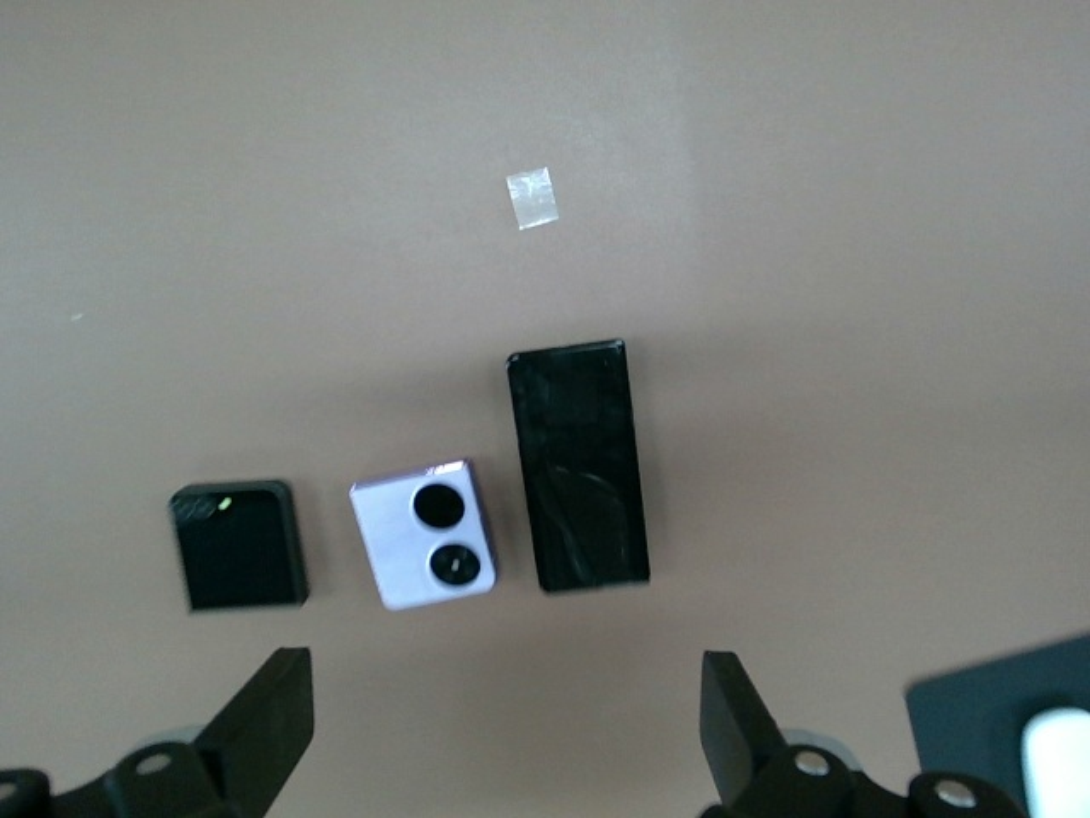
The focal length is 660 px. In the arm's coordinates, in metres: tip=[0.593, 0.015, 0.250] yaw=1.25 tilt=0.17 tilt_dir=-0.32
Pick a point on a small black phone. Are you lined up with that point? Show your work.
Small black phone: pixel (569, 391)
Spot straight below the gripper: (532, 419)
Offset right in the picture ≈ 0.022 m
Offset up in the picture ≈ 0.017 m
Picture right, in the arm's axes = (cos(yaw), sin(yaw)) = (cos(1.25), sin(1.25)) = (0.315, 0.949)
Picture up, in the arm's axes = (-sin(yaw), cos(yaw)) = (-0.949, 0.315)
Move = offset right × picture right + offset up × picture up = 0.022 × (0.315, 0.949) + 0.017 × (-0.949, 0.315) = (-0.009, 0.026) m
New position = tip + move = (0.593, 0.015) + (-0.009, 0.026) = (0.584, 0.041) m
Length of the move = √((-0.009)² + 0.026²) = 0.028 m
Lined up (within 0.02 m)? 0.028 ≥ 0.02, so no
